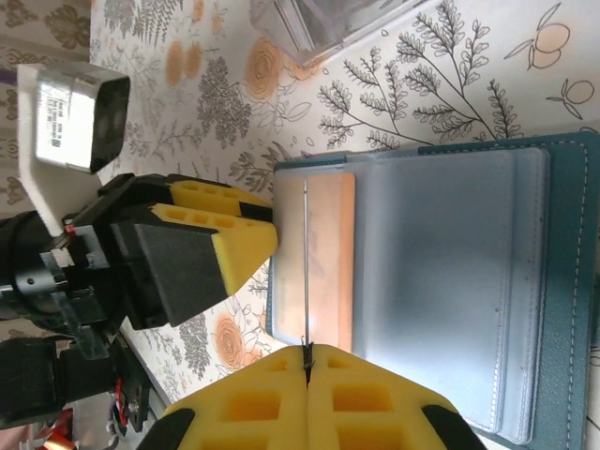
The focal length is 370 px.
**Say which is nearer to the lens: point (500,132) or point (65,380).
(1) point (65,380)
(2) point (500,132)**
2

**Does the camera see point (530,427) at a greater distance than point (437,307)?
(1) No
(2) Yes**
1

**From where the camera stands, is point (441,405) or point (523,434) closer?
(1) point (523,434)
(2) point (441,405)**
2

